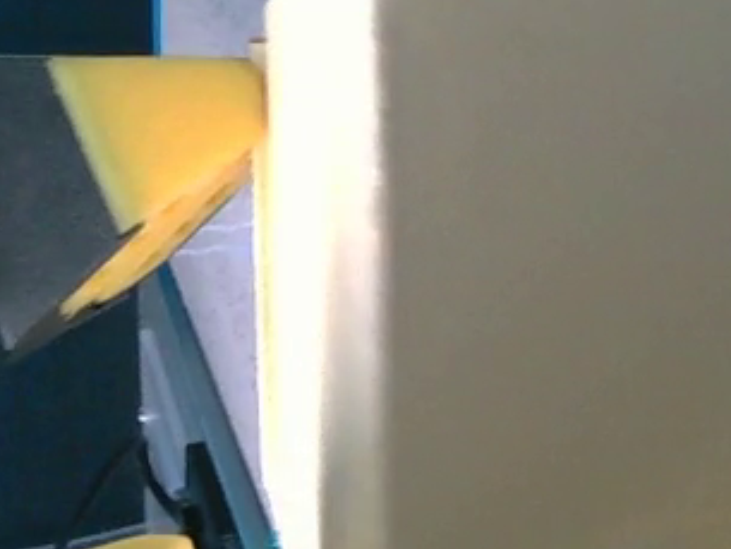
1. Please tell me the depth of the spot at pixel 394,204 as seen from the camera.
It's about 6.4 cm away.
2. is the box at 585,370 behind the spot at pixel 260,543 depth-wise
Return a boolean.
false
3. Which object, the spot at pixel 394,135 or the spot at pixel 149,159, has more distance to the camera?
It would be the spot at pixel 149,159.
